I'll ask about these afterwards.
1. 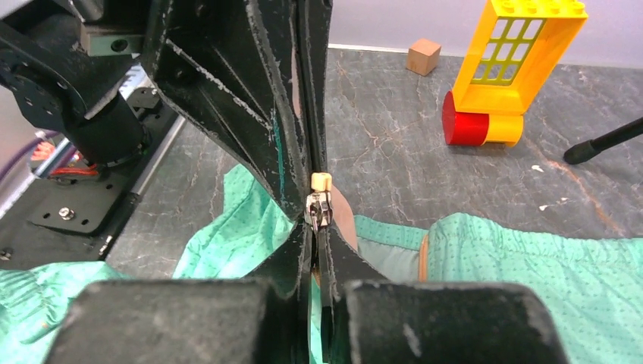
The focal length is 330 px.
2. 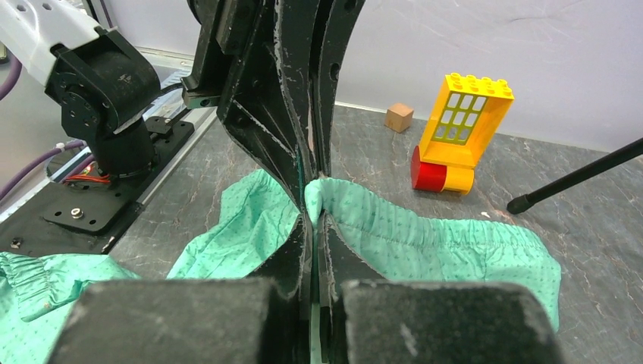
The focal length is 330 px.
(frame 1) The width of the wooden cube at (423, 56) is 0.040 m.
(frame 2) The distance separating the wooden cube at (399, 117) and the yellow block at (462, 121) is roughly 0.130 m.
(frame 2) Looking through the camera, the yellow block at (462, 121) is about 0.362 m away.
